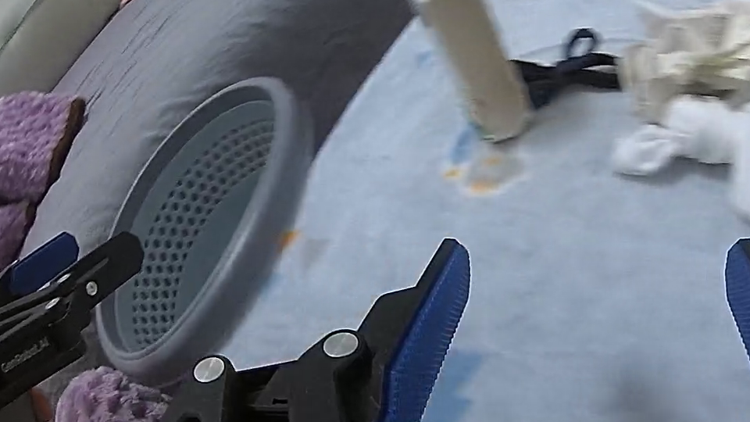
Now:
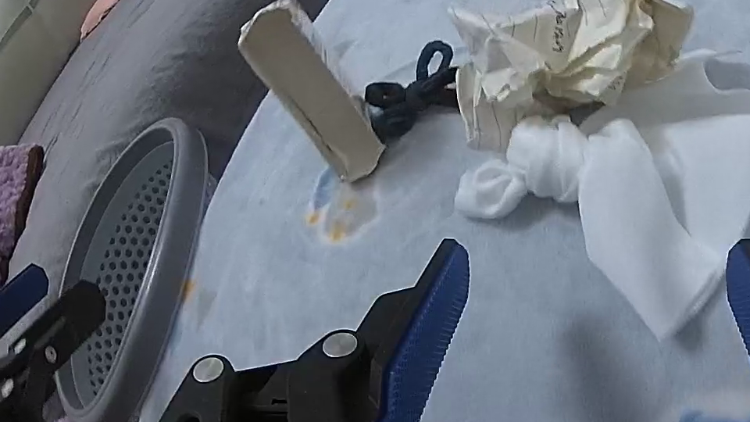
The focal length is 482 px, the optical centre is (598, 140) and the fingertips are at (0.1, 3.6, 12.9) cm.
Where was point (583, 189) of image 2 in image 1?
[739, 150]
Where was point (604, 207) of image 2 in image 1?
out of view
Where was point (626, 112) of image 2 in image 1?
out of view
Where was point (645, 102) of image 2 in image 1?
out of view
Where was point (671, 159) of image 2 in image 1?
out of view
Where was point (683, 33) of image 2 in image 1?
out of view
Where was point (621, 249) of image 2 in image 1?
out of view
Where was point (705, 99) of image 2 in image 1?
out of view
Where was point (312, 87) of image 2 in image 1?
[477, 55]
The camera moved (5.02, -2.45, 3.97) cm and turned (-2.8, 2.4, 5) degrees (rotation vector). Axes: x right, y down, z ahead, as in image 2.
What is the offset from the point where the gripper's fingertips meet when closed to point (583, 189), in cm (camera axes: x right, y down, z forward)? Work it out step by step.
Match in image 1: (739, 150)
Lens distortion: small
With the camera's turn undone = (739, 150) rotated by (2.8, -2.4, -5) degrees = (717, 115)
Parallax in x = 717 − 583 = 134 px
Pixels from centre = 717 − 598 = 119 px
Depth = (focal length × move right − pixels from centre × move ahead) / parallax = (482 × 5.02 − 119 × 3.97) / 134 = (2419.64 − 472.43) / 134 = 1947.21 / 134 = 14.5 cm
Right of the camera = (x − centre x) × depth / focal length = (583 − 598) × 14.5 / 482 = -0.5 cm
Down from the camera = (y − centre y) × depth / focal length = (189 − 140) × 14.5 / 482 = 1.5 cm
From the fingertips = (right, down, depth) − fingertips = (-0.5, 1.5, 14.5) − (0.1, 3.6, 12.9) = (-0.6, -2.1, 1.6) cm
Between the fingers? no
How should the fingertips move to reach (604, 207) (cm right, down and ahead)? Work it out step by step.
Match in image 1: out of view, so can't triangulate
Depth by eye ≈ 13.9 cm
Right of the camera = (x − centre x) × depth / focal length = (604 − 598) × 13.9 / 482 = 0.2 cm
Down from the camera = (y − centre y) × depth / focal length = (207 − 140) × 13.9 / 482 = 1.9 cm
From the fingertips = (right, down, depth) − fingertips = (0.2, 1.9, 13.9) − (0.1, 3.6, 12.9) = (0.1, -1.7, 1.0) cm
Between the fingers? maybe
